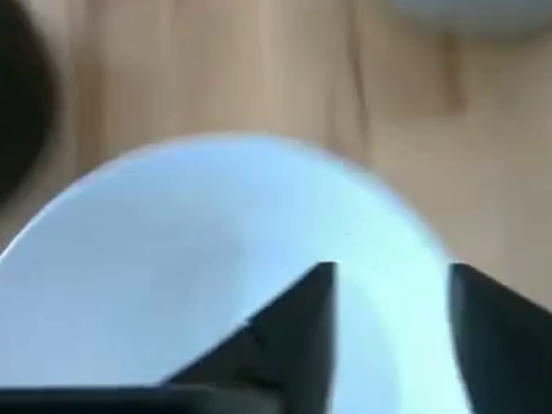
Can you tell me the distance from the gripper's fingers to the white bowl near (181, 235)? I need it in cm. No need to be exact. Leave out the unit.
11
